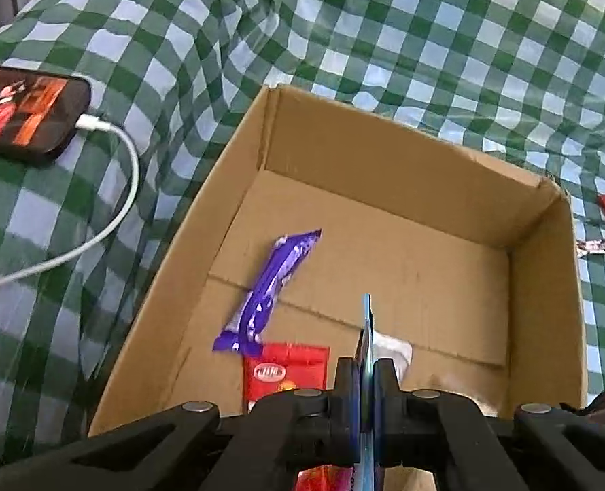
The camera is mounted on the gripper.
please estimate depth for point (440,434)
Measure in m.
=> 0.087
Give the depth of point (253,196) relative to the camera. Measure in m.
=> 0.464
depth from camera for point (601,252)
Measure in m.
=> 0.530
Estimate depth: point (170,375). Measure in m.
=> 0.356
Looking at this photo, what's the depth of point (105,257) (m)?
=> 0.366
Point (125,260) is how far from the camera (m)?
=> 0.404
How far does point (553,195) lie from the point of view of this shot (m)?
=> 0.402
